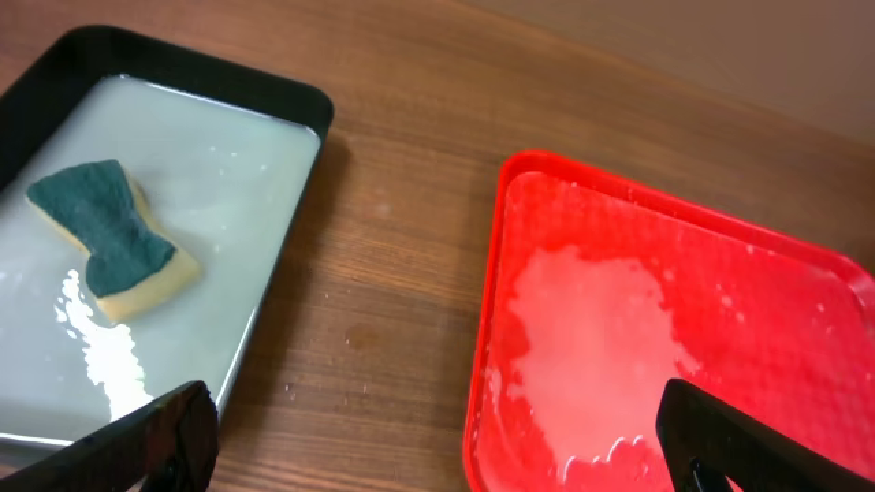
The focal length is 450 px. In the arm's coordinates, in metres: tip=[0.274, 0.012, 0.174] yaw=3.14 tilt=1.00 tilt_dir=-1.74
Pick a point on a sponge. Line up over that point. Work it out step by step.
Sponge: pixel (89, 198)
Going straight down, the gripper lands at: (352, 466)
Gap right in the picture ≈ -0.169 m
Gap up in the picture ≈ 0.133 m
Picture right, in the arm's axes = (cos(yaw), sin(yaw)) = (cos(3.14), sin(3.14)) = (-1.000, 0.002)
Picture up, in the arm's axes = (-sin(yaw), cos(yaw)) = (-0.002, -1.000)
Move = gap right × picture right + gap up × picture up = -0.169 × (-1.000, 0.002) + 0.133 × (-0.002, -1.000) = (0.169, -0.133) m
Goal = tip + move = (0.274, 0.012) + (0.169, -0.133) = (0.443, -0.121) m
Length of the move = √(0.169² + (-0.133)²) = 0.215 m
Lined up before the move (within 0.02 m)? 0.215 ≥ 0.02, so no
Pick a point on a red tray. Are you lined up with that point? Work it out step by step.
Red tray: pixel (648, 291)
Going straight down, the gripper lands at: (352, 466)
Gap right in the picture ≈ 0.232 m
Gap up in the picture ≈ 0.137 m
Picture right, in the arm's axes = (cos(yaw), sin(yaw)) = (cos(3.14), sin(3.14)) = (-1.000, 0.002)
Picture up, in the arm's axes = (-sin(yaw), cos(yaw)) = (-0.002, -1.000)
Move = gap right × picture right + gap up × picture up = 0.232 × (-1.000, 0.002) + 0.137 × (-0.002, -1.000) = (-0.232, -0.137) m
Goal = tip + move = (0.274, 0.012) + (-0.232, -0.137) = (0.042, -0.125) m
Length of the move = √((-0.232)² + (-0.137)²) = 0.269 m
Lined up (within 0.02 m)? 0.269 ≥ 0.02, so no
